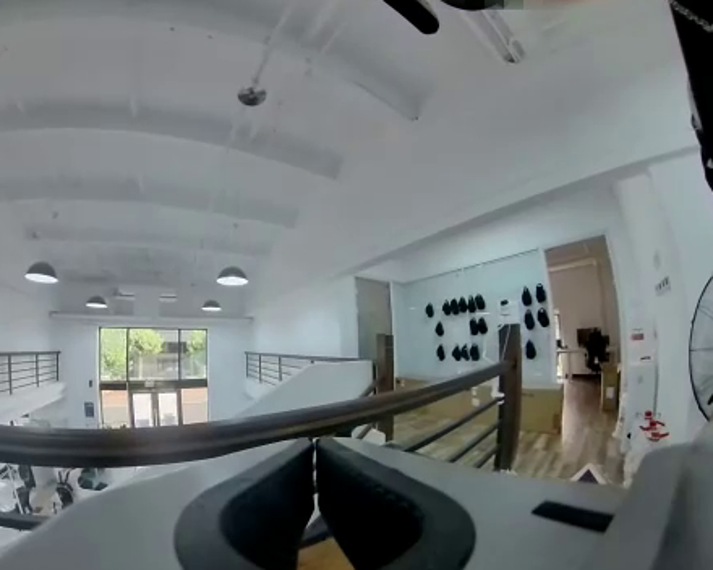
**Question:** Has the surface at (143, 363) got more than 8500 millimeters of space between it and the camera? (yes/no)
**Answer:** no

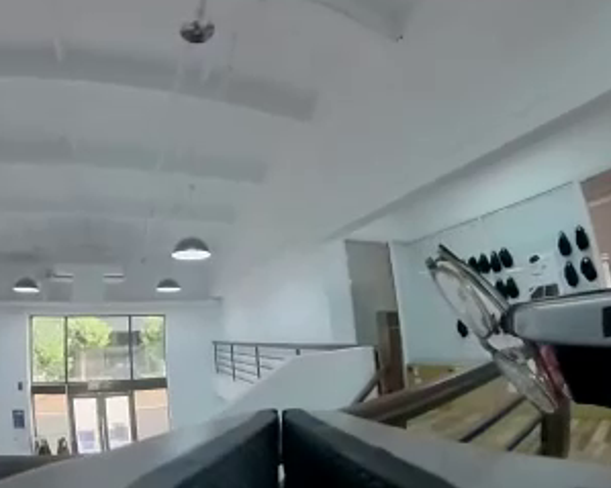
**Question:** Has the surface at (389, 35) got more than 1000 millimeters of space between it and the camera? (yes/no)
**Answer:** yes

